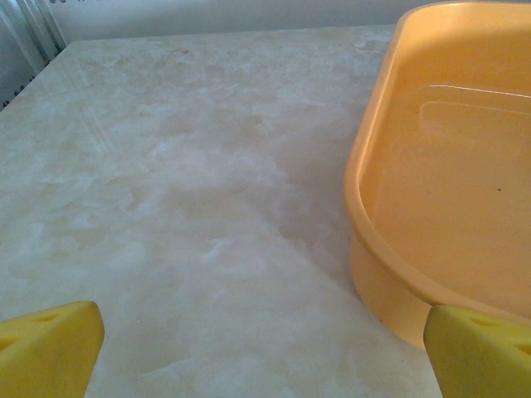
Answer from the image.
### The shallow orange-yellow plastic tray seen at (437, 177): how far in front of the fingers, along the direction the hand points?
The shallow orange-yellow plastic tray seen at (437, 177) is 12.0 cm ahead.

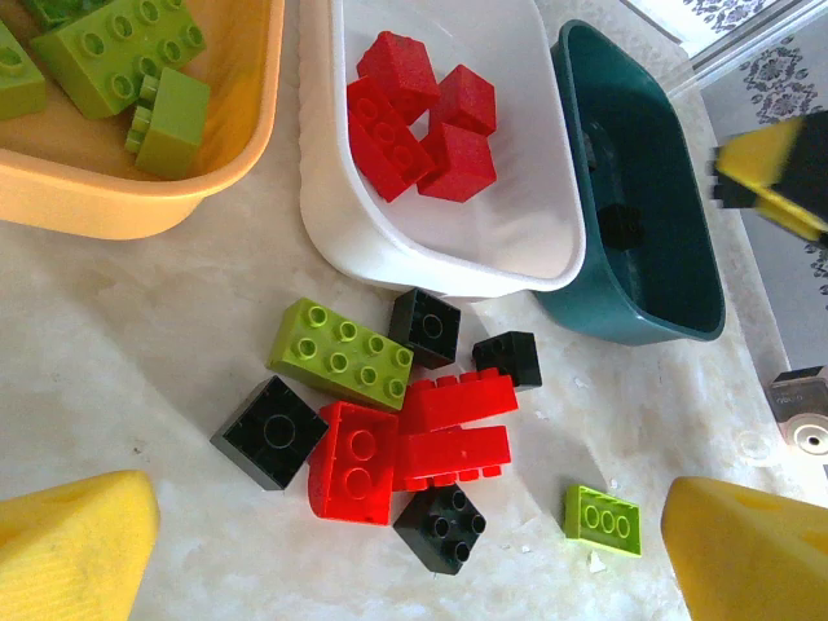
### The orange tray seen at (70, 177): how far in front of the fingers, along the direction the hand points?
The orange tray seen at (70, 177) is 7.3 cm ahead.

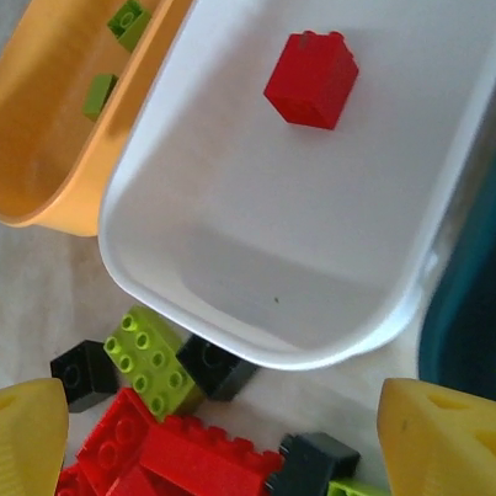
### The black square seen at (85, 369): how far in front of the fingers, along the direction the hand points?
The black square seen at (85, 369) is 14.5 cm ahead.

